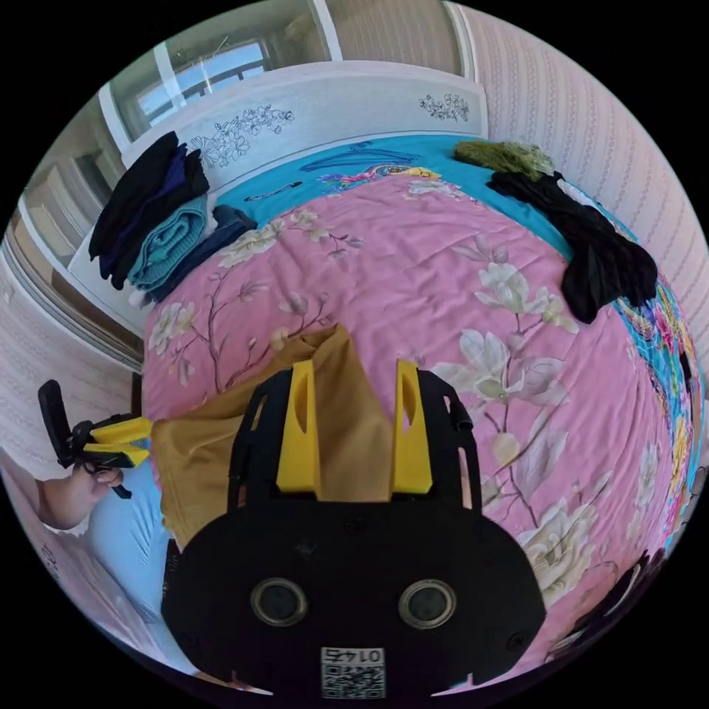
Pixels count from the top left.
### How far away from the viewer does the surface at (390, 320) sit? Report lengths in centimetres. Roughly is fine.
22 cm.

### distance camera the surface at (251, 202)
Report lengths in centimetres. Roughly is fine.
47 cm.

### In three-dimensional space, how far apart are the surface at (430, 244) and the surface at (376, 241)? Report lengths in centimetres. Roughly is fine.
8 cm.

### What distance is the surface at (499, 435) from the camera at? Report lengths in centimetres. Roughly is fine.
16 cm.

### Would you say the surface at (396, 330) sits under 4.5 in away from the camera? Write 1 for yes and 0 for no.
0

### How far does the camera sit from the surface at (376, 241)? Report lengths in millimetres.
284 mm.

